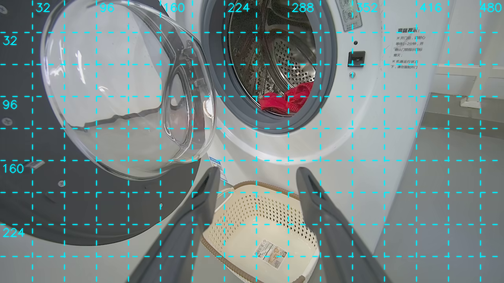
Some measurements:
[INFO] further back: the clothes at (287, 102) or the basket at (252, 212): The basket
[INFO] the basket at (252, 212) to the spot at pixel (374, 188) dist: 383 mm
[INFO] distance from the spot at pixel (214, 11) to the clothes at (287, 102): 257 mm
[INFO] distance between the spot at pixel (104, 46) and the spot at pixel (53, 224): 210 mm
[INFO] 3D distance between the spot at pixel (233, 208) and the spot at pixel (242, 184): 76 mm
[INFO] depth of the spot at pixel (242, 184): 589 mm
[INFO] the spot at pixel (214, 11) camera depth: 409 mm
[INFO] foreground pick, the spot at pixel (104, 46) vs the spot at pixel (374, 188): The spot at pixel (104, 46)
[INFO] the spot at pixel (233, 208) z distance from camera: 597 mm
